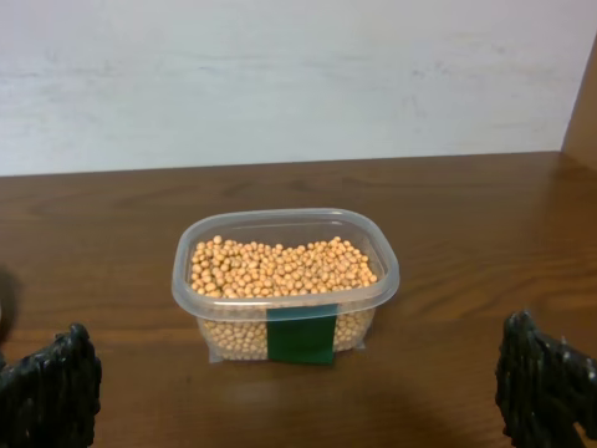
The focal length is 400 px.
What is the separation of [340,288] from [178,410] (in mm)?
139

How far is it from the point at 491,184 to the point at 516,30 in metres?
0.230

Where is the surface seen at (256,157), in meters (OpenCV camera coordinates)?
(-0.064, -0.102, 0.620)

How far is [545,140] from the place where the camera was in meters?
0.696

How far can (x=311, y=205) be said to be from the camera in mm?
515

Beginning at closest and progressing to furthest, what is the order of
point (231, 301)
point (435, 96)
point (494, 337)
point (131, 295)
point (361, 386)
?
point (231, 301) → point (361, 386) → point (494, 337) → point (131, 295) → point (435, 96)

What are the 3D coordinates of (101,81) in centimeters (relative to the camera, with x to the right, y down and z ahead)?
(-26.2, -18.9, 52.6)

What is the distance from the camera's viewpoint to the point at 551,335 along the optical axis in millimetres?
345

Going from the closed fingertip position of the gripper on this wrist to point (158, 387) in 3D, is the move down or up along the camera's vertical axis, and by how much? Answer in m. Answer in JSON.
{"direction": "down", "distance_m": 0.082}

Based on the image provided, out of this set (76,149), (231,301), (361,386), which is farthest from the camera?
(76,149)

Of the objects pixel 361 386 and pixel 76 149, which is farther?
pixel 76 149

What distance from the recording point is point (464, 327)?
34.7cm

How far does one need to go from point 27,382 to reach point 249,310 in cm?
18.4

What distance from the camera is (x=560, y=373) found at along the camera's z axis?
0.239 ft

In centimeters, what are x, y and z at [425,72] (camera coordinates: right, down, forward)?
(18.9, -22.4, 60.0)

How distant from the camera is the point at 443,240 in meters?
0.460

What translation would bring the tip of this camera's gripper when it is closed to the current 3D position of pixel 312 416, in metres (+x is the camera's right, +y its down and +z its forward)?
(0.012, 0.094, 0.175)

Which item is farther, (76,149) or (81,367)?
(76,149)

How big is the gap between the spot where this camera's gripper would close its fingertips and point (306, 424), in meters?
0.195

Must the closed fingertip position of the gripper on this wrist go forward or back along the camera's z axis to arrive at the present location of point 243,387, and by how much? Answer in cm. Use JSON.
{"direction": "forward", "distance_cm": 19.1}

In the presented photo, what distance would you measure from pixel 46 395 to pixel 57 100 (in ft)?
1.848

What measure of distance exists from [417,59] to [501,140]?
217 mm

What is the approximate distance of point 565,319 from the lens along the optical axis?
36.2 centimetres

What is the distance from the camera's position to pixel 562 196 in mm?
567

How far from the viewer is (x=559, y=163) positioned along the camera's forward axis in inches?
26.28

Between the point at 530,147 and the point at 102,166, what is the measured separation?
698 millimetres
